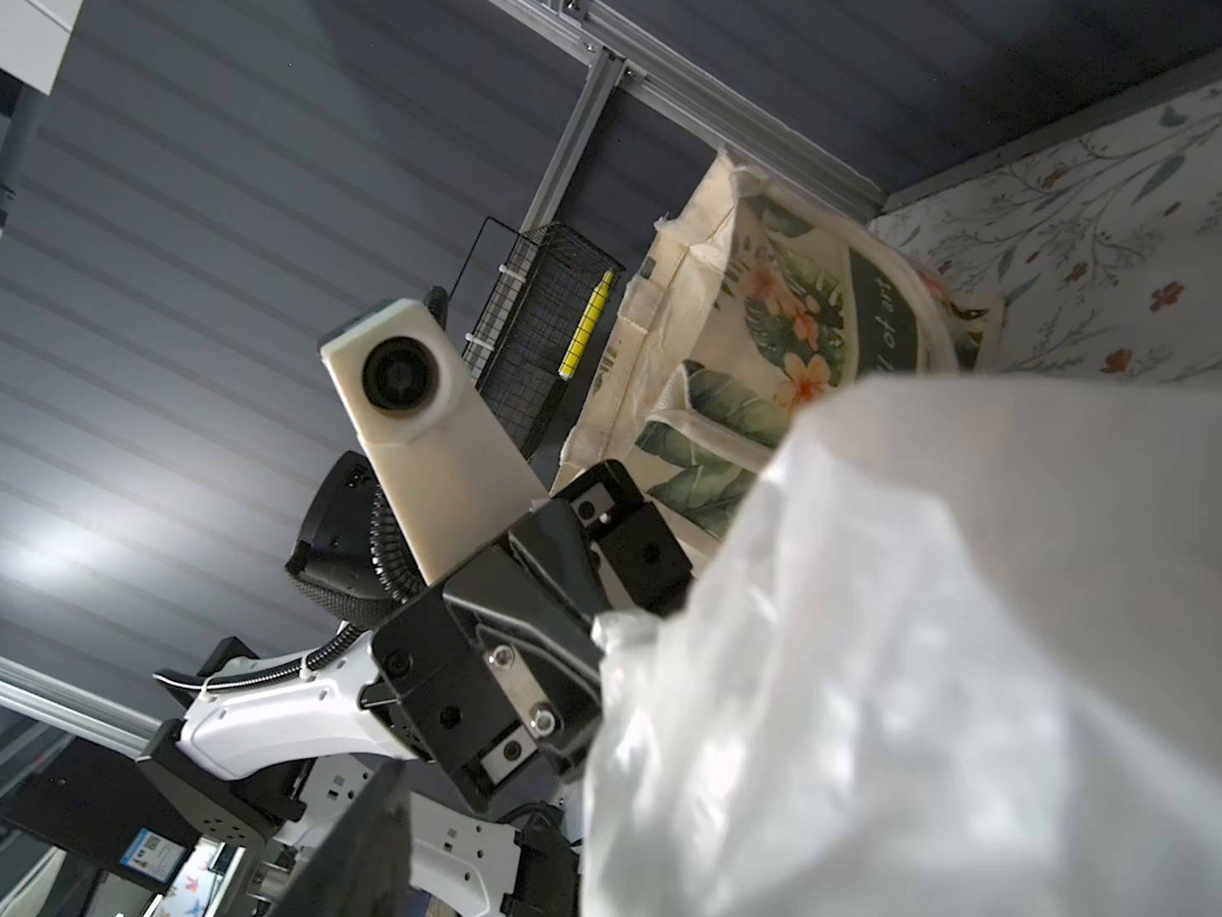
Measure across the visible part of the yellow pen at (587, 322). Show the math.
True size ≈ 11.8 cm
Endpoints: (563, 378), (611, 270)
Size in the image = √((611 - 563)² + (378 - 270)²) = 118 px
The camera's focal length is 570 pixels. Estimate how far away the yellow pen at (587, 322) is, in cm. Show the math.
Distance = focal length · true size / size in the image = 570 · 11.8 / 118 = 57.0 cm
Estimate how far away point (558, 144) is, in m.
0.707
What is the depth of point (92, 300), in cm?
69.3
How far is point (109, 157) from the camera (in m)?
0.670
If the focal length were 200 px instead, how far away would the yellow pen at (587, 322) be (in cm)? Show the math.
Distance = focal length · true size / size in the image = 200 · 11.8 / 118 = 20.0 cm
